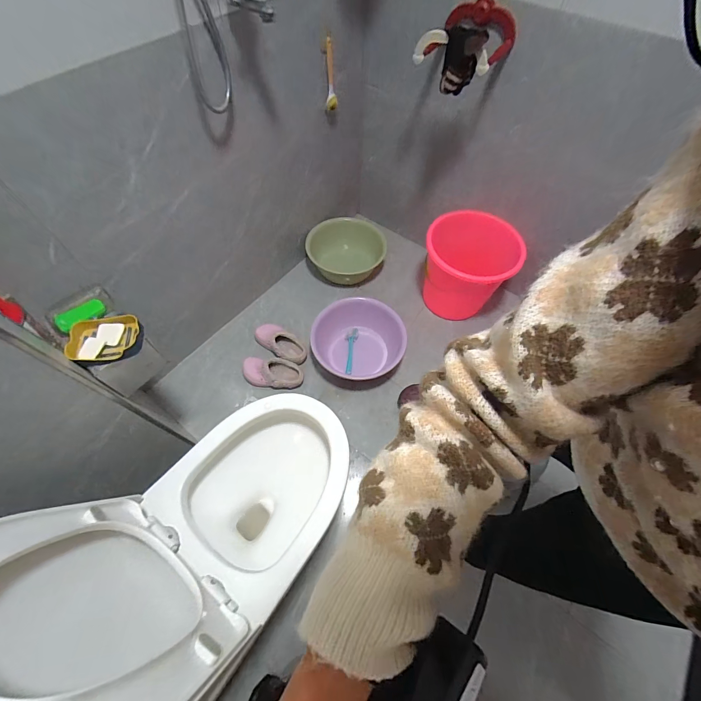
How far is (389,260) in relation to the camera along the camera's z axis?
1.540 m

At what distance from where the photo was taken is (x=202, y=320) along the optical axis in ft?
4.047

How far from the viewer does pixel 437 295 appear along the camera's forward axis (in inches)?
52.94

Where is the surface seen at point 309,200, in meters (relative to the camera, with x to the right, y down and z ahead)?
(-0.170, -0.622, 1.355)

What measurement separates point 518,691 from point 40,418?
51.25 inches

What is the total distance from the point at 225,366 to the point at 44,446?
0.699 metres

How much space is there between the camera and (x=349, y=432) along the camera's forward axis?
1.165 metres

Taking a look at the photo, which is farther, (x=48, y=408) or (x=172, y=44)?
(x=172, y=44)

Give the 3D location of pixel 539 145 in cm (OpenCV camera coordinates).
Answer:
(62.5, -68.0, 107.7)

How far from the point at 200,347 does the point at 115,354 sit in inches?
24.79

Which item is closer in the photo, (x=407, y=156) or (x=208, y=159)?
(x=208, y=159)

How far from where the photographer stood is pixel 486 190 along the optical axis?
1199 millimetres

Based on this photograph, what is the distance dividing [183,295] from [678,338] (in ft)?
3.981

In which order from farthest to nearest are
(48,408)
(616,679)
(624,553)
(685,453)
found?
(616,679) > (48,408) > (624,553) > (685,453)

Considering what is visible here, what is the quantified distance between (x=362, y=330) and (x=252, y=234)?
0.560m

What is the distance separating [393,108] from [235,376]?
1.163 meters

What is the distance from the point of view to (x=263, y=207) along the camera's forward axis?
1.197 meters

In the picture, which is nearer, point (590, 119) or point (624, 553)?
point (624, 553)

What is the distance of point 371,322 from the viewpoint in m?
1.331

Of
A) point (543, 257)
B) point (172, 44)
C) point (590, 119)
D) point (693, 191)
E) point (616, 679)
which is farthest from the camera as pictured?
point (543, 257)

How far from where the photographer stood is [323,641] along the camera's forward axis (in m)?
0.159

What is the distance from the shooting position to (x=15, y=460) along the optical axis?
0.569 meters

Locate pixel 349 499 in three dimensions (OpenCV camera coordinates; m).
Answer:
(-0.002, 0.473, 1.037)
